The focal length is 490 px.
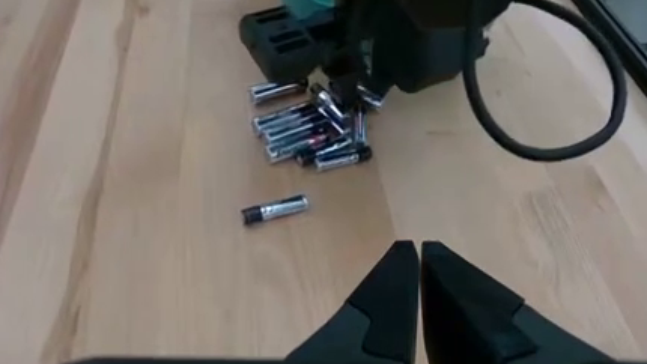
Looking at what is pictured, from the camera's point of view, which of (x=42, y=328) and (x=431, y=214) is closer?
(x=42, y=328)

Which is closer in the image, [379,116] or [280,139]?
[280,139]

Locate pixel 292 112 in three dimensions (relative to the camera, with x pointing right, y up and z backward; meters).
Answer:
(-0.023, 0.054, -0.378)

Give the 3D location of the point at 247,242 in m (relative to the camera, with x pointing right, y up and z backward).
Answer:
(-0.047, -0.038, -0.314)

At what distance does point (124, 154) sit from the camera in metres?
0.35

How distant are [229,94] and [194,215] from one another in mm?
120

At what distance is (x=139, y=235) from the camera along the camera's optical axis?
1.018 feet

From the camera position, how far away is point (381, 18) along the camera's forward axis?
0.976 ft

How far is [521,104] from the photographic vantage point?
432 mm

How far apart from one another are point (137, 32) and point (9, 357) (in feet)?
0.92

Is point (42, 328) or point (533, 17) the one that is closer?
point (42, 328)

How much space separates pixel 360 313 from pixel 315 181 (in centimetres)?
28.1

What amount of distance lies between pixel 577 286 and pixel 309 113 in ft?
0.75

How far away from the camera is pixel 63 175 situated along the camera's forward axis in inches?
13.12

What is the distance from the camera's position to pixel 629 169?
1.286 feet

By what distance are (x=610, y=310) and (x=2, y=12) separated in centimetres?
52.7

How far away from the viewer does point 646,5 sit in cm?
255.1

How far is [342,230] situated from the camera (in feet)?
1.07

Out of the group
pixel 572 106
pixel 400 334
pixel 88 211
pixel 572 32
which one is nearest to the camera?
pixel 400 334

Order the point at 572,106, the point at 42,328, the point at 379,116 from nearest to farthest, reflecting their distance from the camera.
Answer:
the point at 42,328 → the point at 379,116 → the point at 572,106

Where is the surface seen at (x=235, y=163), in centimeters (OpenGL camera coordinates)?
(-6.1, 1.3, -35.4)

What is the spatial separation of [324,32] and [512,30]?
28.8cm

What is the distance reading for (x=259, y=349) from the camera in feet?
0.89
